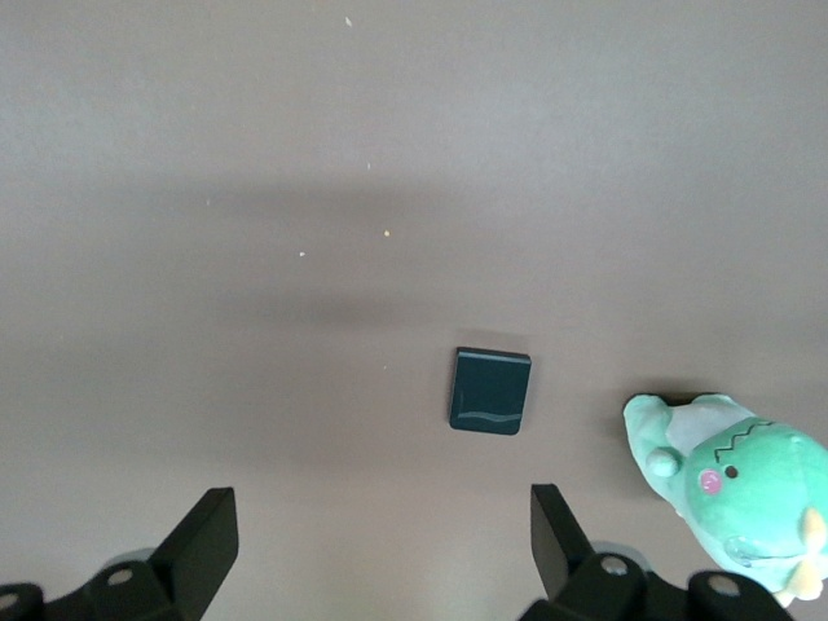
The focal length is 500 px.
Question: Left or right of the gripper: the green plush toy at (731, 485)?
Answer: Right.

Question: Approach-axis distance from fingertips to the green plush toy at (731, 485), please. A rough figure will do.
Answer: Approximately 0.17 m.

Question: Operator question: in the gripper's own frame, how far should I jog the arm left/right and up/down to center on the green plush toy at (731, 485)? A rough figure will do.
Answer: 0.23 m to the right / 0.08 m down.

